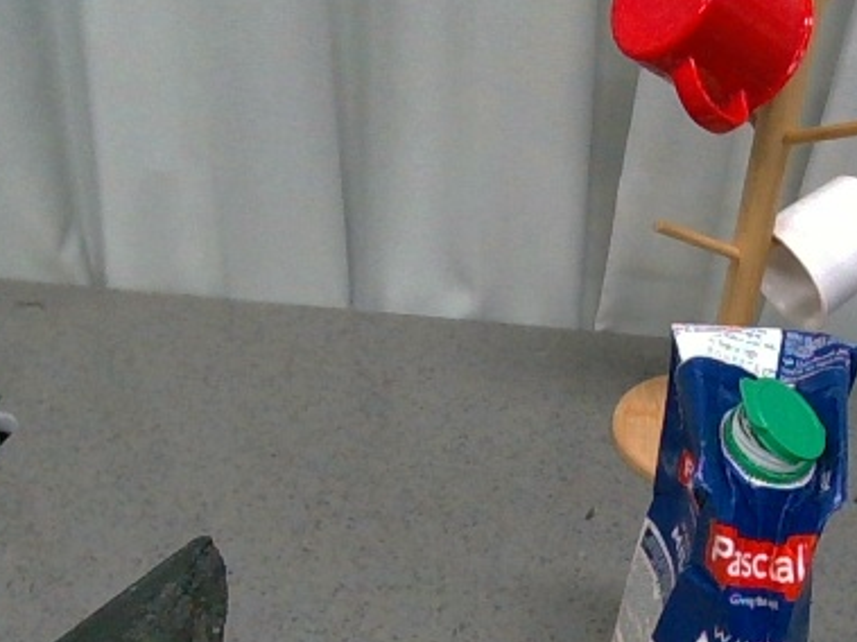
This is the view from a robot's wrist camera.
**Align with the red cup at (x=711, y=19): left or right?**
right

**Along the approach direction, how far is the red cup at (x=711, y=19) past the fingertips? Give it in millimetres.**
350mm

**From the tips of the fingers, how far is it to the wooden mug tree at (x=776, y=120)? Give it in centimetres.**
42.2cm

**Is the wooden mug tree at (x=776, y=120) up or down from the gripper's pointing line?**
down

